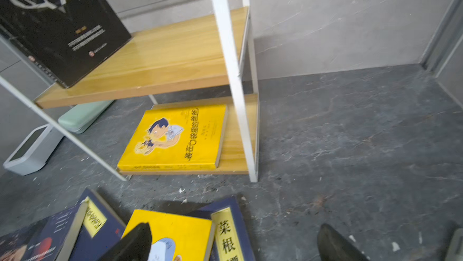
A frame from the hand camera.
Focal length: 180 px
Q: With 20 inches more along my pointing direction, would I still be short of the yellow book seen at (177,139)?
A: Nope
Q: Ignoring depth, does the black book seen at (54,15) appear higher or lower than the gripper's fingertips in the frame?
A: Higher
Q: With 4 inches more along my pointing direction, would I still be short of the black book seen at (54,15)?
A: Yep
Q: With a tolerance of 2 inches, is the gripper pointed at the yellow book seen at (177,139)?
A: Nope
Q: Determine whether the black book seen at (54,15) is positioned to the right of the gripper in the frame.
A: Nope
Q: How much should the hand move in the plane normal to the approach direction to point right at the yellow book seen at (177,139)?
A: Left by 4.4 inches, down by 3.7 inches
